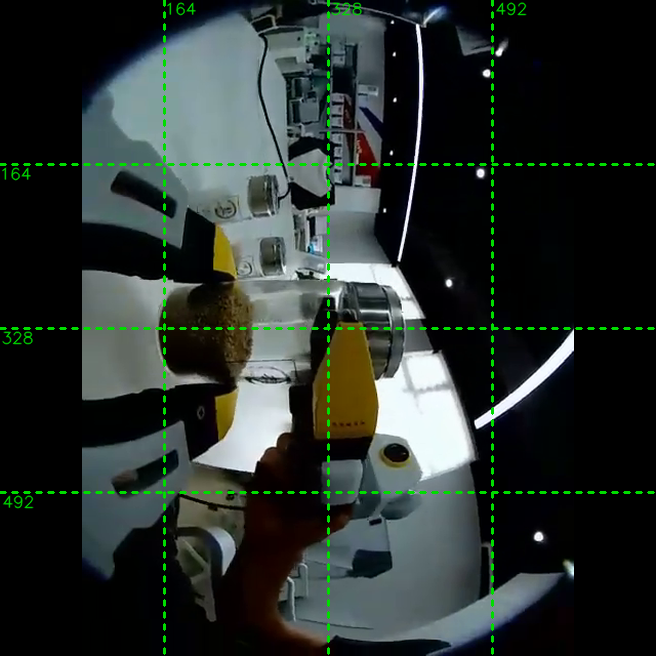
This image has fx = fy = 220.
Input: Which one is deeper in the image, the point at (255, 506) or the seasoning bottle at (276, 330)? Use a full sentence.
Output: Comparing the point at (255, 506) and the seasoning bottle at (276, 330), the more distant object is the point at (255, 506).
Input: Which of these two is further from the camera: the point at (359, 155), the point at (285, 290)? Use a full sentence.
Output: Given the point at (359, 155) and the point at (285, 290), the farther one from the lens is the point at (359, 155).
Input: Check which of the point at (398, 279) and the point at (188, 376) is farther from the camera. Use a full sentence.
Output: Of the two, the point at (398, 279) and the point at (188, 376), the farther is the point at (398, 279).
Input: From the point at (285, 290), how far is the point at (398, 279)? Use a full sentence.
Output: The 3D distance between the point at (285, 290) and the point at (398, 279) comes to 438.3 cm.
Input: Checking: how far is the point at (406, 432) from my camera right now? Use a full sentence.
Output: The estimated depth of the point at (406, 432) from the camera is 219.7 cm.
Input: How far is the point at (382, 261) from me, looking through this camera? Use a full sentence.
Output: The estimated depth of the point at (382, 261) from the camera is 442.3 cm.
